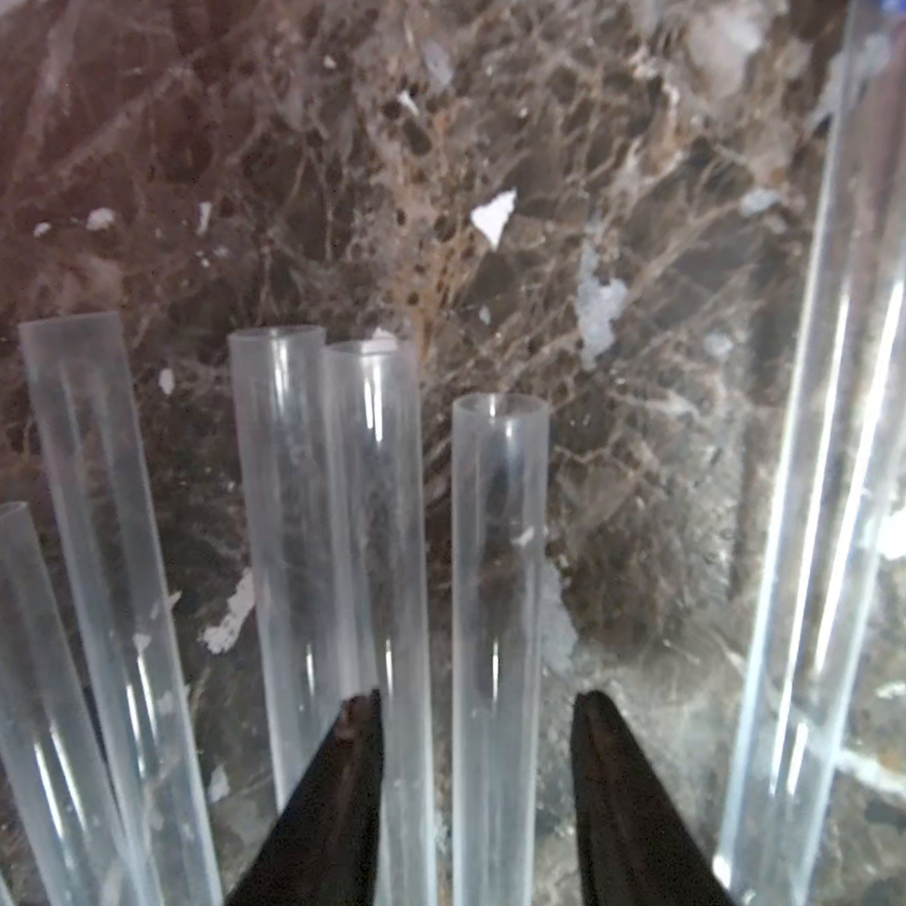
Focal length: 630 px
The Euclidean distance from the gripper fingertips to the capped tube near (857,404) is 75 mm.
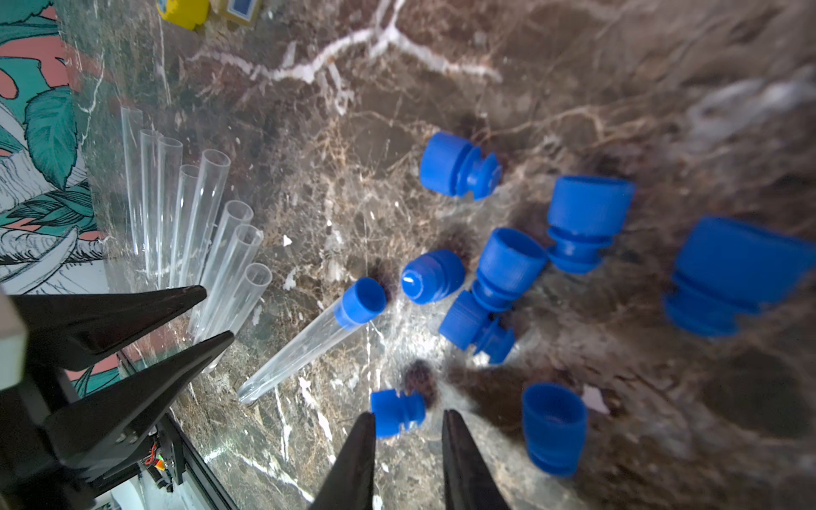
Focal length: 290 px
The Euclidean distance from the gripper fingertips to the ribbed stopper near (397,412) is 14 mm.
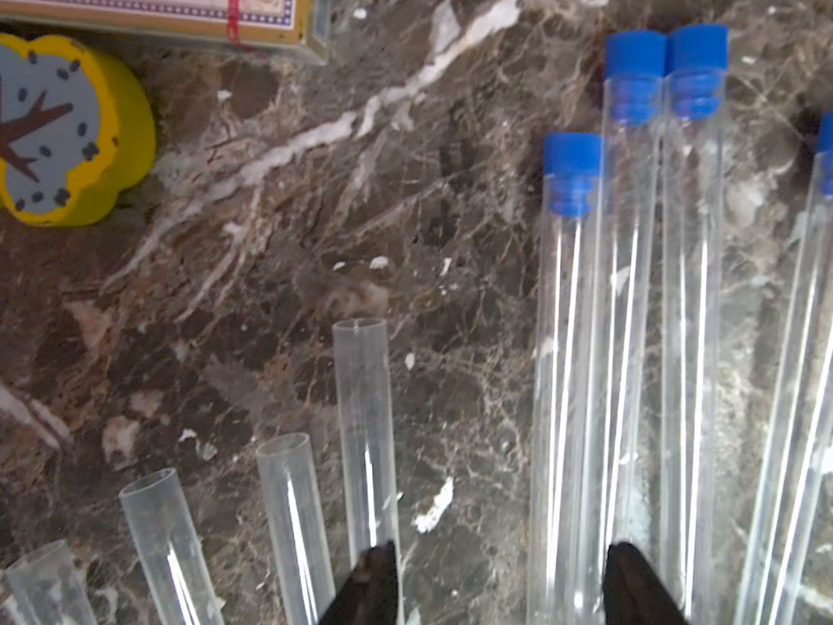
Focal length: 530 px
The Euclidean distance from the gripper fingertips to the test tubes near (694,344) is 87 mm.
